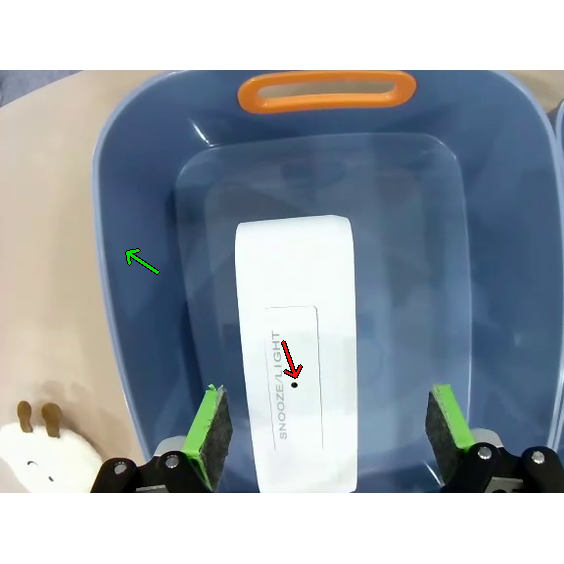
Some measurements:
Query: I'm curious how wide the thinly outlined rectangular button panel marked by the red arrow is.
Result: 2.1 cm
